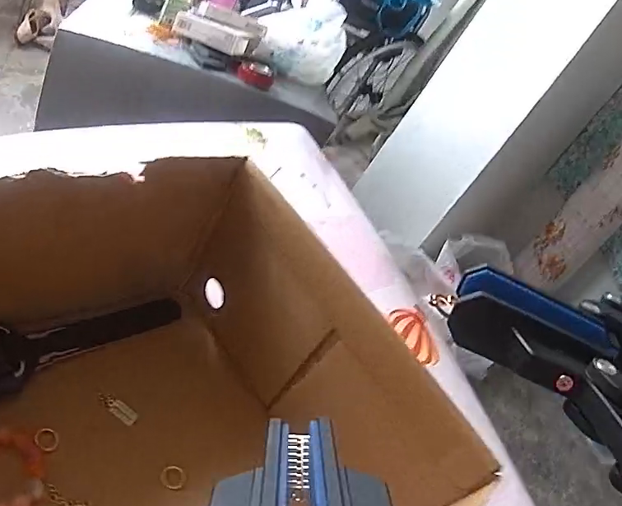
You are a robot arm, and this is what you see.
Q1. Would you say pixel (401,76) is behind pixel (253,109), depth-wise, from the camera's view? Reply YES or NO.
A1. YES

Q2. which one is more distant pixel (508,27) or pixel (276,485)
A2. pixel (508,27)

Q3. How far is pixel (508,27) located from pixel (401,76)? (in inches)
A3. about 19.2 in

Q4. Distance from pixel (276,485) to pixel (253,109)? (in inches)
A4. about 34.0 in

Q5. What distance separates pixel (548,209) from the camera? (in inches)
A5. about 61.2 in

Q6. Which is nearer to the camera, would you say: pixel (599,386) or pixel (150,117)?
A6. pixel (599,386)

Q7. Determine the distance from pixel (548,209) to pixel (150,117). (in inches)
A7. about 50.6 in

